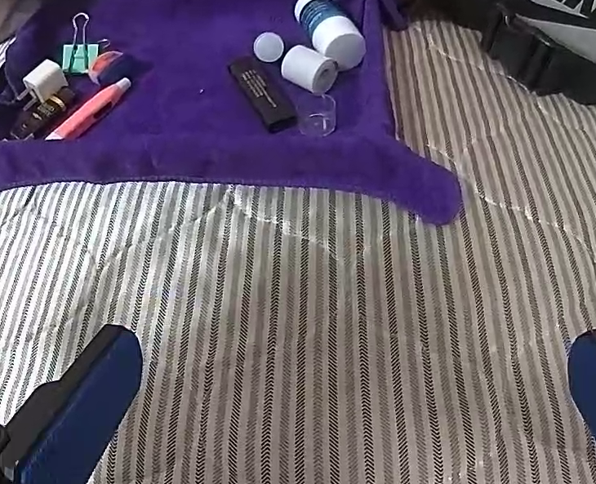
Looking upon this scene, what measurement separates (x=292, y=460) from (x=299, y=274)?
0.343ft

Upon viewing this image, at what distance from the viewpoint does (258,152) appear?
291mm

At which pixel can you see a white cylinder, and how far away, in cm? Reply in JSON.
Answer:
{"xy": [310, 68], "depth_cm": 33.5}

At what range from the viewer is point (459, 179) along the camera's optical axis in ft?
1.01

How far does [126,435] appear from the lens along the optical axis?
0.773 feet

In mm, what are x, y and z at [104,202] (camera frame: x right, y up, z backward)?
(-131, 24, -321)

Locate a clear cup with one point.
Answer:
[318,118]

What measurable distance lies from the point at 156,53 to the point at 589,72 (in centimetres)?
36.3

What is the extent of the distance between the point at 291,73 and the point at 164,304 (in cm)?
18.4

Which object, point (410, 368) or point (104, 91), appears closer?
point (410, 368)

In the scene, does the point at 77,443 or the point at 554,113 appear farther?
the point at 554,113

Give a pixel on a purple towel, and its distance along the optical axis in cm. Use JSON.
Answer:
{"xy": [183, 153], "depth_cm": 29.8}

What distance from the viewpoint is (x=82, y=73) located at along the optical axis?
396 mm

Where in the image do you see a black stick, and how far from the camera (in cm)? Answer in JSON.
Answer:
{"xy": [262, 94], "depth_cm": 34.5}

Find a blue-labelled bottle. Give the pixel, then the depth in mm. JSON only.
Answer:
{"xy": [326, 22], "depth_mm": 354}

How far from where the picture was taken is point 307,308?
0.886 feet

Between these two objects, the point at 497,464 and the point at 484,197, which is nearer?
the point at 497,464

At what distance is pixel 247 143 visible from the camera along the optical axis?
11.45 inches

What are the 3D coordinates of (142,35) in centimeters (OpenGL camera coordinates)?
(-14.9, 18.7, -42.2)

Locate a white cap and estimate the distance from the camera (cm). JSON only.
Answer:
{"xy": [268, 46], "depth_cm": 36.5}

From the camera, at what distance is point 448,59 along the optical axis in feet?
1.25

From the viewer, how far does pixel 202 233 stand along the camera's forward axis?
0.30 metres

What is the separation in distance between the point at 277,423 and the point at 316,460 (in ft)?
0.09
